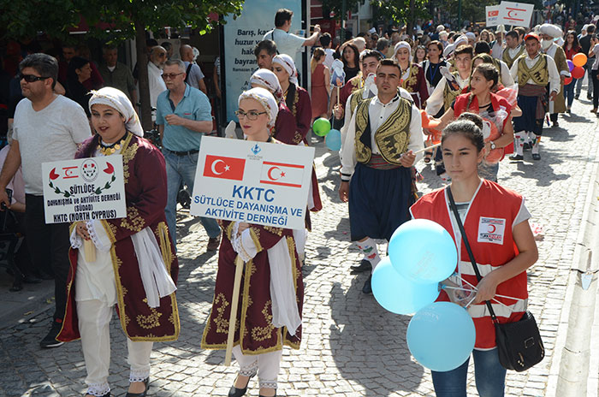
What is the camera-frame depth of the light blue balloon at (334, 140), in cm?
986.7
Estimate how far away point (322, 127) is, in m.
10.453
